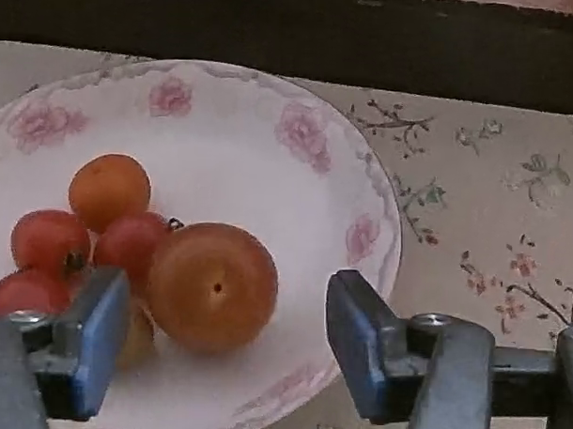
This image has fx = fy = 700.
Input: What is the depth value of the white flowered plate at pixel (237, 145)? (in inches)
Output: 11.6 in
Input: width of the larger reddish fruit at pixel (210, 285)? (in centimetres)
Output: 4.0 cm
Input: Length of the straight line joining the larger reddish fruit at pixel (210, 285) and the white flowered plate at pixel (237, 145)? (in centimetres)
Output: 9.7 cm
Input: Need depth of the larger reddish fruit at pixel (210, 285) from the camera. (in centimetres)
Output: 20.7 cm
